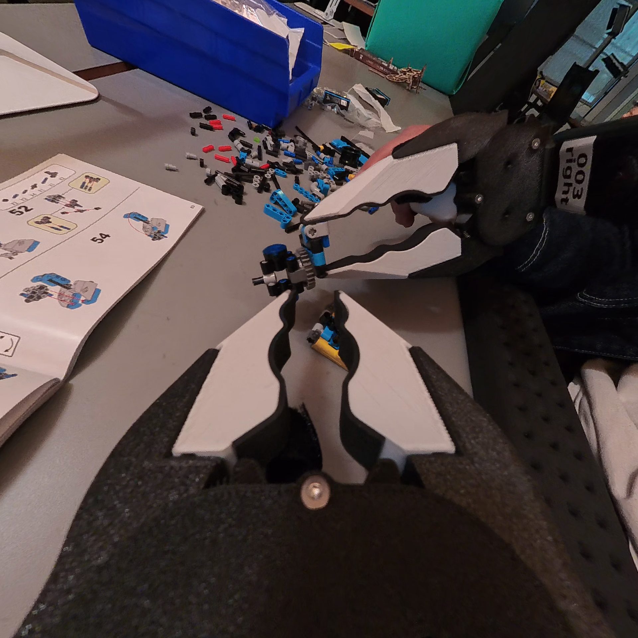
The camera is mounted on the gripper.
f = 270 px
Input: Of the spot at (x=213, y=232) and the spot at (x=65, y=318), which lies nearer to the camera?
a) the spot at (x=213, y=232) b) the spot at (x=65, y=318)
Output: b) the spot at (x=65, y=318)
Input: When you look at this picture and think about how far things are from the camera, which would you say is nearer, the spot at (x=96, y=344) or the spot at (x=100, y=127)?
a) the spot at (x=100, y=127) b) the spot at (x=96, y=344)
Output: b) the spot at (x=96, y=344)
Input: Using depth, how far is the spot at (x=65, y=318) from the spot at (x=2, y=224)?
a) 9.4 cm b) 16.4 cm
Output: a) 9.4 cm
